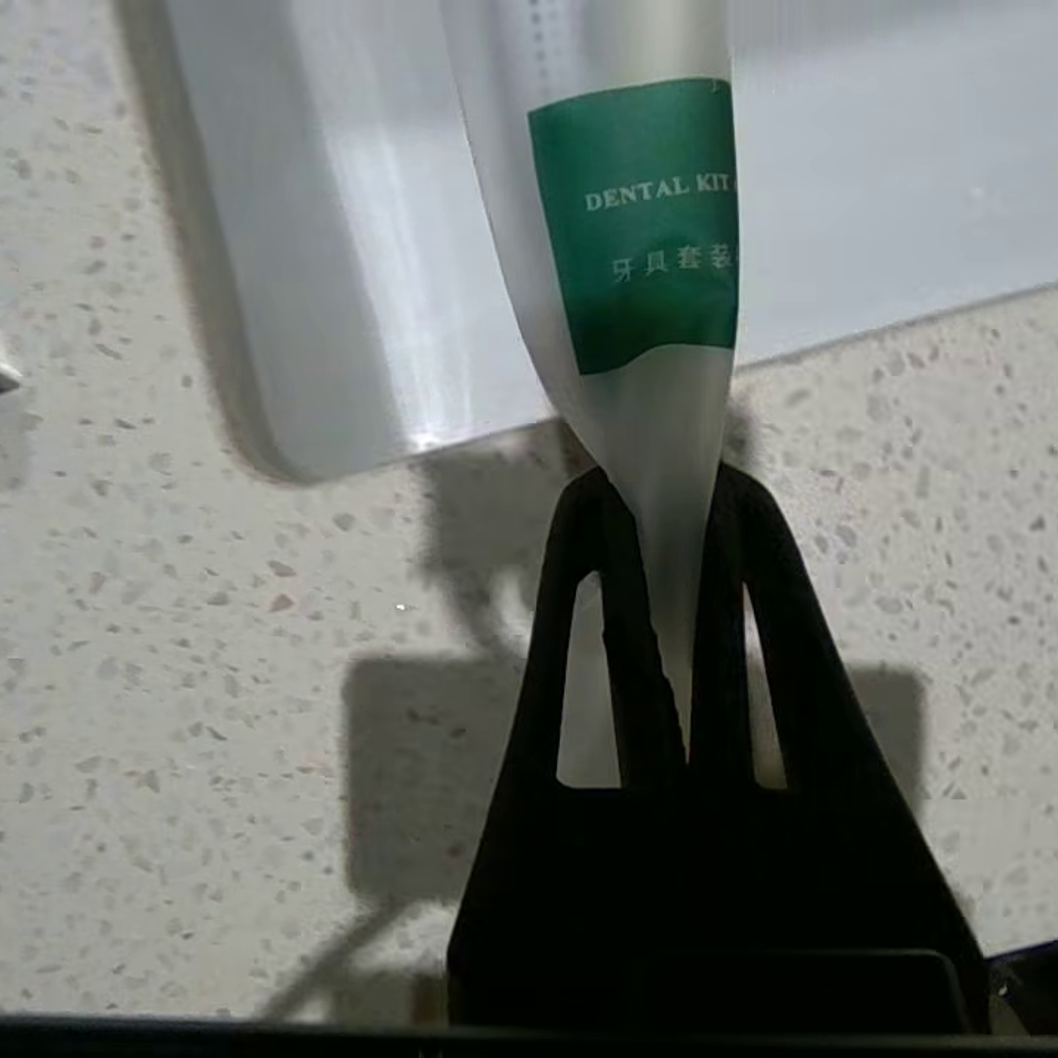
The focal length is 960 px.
Question: How wide is the green label, so I know how far to open the claw? Tell me briefly.
Answer: About 2.0 cm across.

